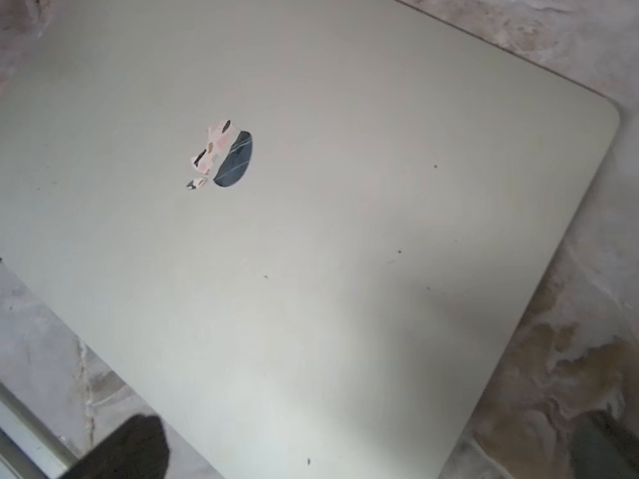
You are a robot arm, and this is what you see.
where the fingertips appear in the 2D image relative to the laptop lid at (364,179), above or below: Below.
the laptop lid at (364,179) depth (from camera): 8.1 in.
